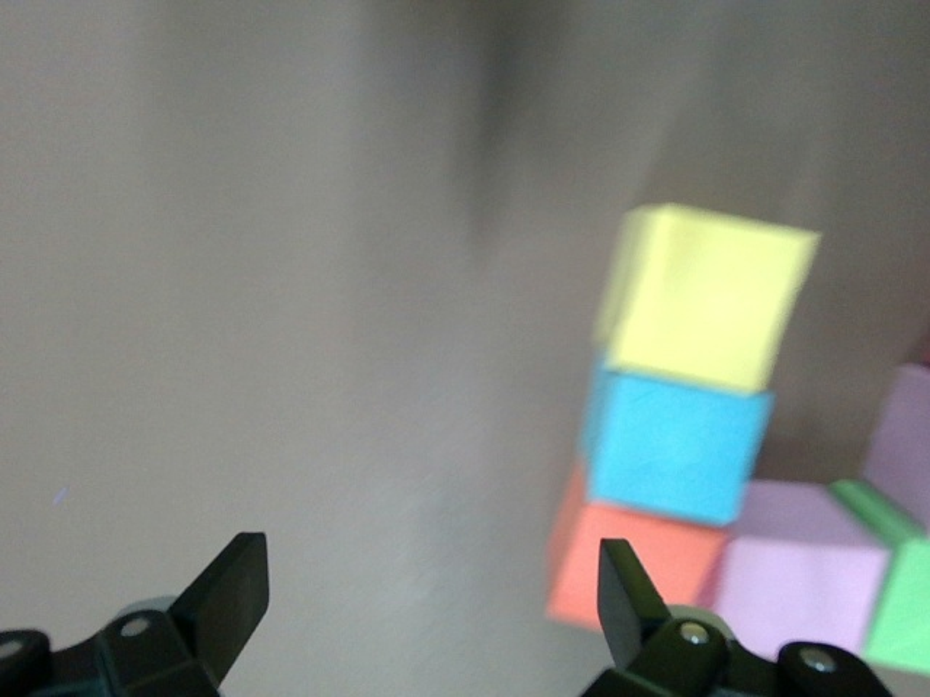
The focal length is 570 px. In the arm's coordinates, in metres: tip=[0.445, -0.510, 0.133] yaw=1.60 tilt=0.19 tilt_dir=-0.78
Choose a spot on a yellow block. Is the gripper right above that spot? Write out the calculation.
Yellow block: pixel (708, 299)
Going straight down, the gripper lands at: (486, 414)
Gap right in the image ≈ 0.092 m
Gap up in the image ≈ 0.069 m
Image right, in the arm's axes = (cos(yaw), sin(yaw)) = (cos(1.60), sin(1.60)) = (-0.029, 1.000)
Image up, in the arm's axes = (-sin(yaw), cos(yaw)) = (-1.000, -0.029)
Move = gap right · image right + gap up · image up = 0.092 · (-0.029, 1.000) + 0.069 · (-1.000, -0.029) = (-0.072, 0.090) m
Goal = tip + move = (0.445, -0.510) + (-0.072, 0.090) = (0.373, -0.420) m
Distance to move = √((-0.072)² + 0.090²) = 0.115 m
Lined up (within 0.02 m)? 0.115 ≥ 0.02, so no
